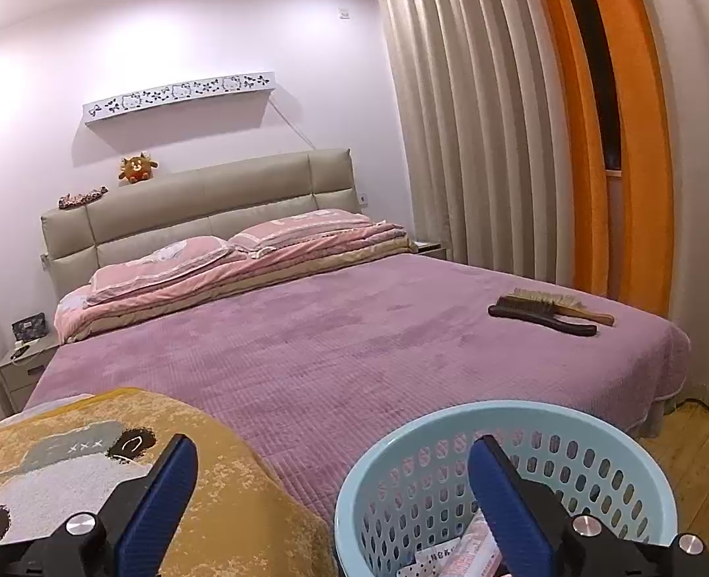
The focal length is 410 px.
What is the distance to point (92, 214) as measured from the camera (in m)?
1.849

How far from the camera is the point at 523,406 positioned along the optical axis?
0.359 metres

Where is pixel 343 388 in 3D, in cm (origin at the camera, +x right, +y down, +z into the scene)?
(-2.1, 19.6, 78.6)

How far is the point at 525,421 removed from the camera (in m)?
0.359

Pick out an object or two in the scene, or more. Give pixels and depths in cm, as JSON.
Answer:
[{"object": "white tube", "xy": [460, 574], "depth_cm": 26.7}]

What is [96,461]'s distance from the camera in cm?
30.9

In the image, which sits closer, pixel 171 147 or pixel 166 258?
pixel 166 258

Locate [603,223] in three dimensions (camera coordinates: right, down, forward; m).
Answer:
(1.091, -0.315, 1.536)

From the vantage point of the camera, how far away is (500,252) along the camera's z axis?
7.050 ft

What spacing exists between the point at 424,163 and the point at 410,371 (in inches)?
81.03

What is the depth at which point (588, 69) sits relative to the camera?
4.483ft

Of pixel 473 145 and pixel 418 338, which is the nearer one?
pixel 418 338

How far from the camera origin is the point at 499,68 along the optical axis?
1.754 metres

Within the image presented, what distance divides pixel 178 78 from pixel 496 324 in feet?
7.347

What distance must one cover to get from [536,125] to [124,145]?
220.8 cm

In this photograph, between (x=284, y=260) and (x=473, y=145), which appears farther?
(x=473, y=145)

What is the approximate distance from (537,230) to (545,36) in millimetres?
968

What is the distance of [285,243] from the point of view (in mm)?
1825
